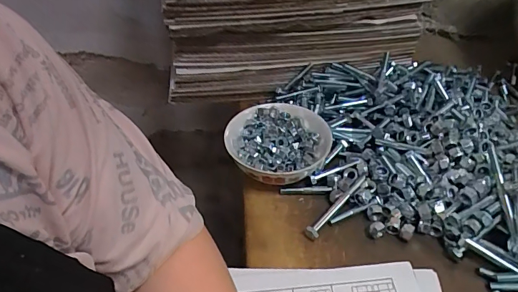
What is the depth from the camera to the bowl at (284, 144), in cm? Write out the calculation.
Opposite edges: (224, 144), (332, 144)
True size parallel to the image plane ~ 14.0 cm
Size in the image = 332 - 224 = 108 px
Focal length ~ 410 px
Depth = focal length * true size / size in the image = 410 * 14.0 / 108 = 53.1 cm
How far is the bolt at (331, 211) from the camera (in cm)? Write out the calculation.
Opposite edges: (366, 176), (306, 237)
True size parallel to the image plane ~ 10.0 cm
Size in the image = sqrt((366 - 306)**2 + (237 - 176)**2) = 86 px
Depth = focal length * true size / size in the image = 410 * 10.0 / 86 = 47.7 cm
